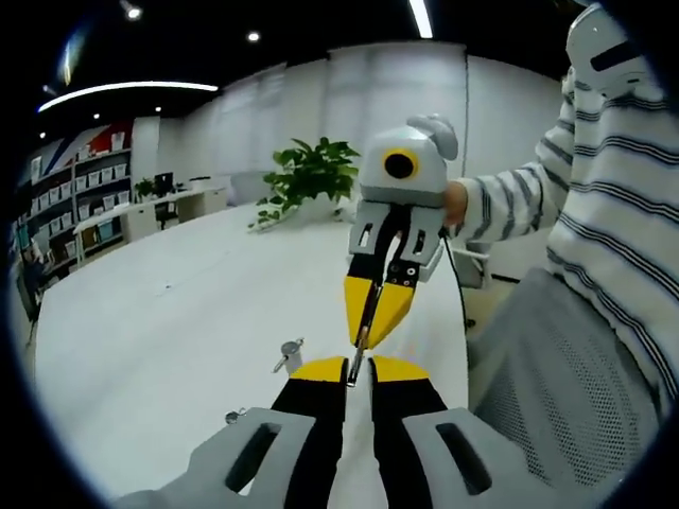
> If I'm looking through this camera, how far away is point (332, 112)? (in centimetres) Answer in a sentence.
The range from the camera to point (332, 112) is 236.3 cm.
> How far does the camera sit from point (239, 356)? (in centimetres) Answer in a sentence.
The estimated depth of point (239, 356) from the camera is 25.5 cm.
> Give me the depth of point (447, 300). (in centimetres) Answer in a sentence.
The camera sees point (447, 300) at a depth of 42.0 cm.
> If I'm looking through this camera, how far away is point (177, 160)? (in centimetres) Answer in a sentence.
Point (177, 160) sits 370.2 cm from the camera.
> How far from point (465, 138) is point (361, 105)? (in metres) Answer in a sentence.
In the real scene, point (361, 105) and point (465, 138) are separated by 1.256 m, point to point.
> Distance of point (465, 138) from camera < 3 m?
Yes.
